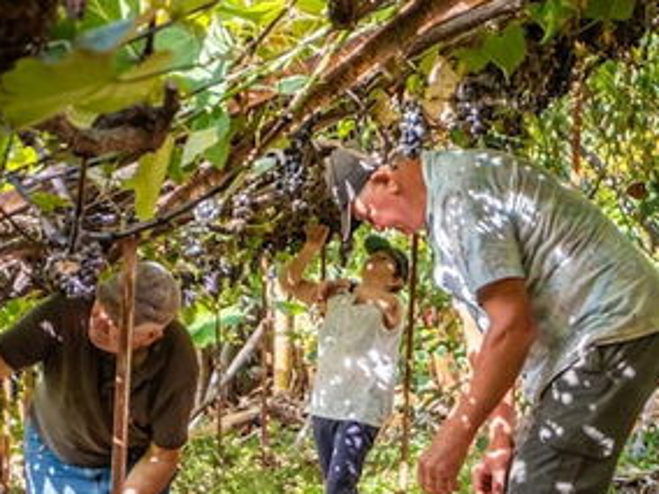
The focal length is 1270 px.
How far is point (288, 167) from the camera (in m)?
3.600
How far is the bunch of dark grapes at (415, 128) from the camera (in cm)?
340.4
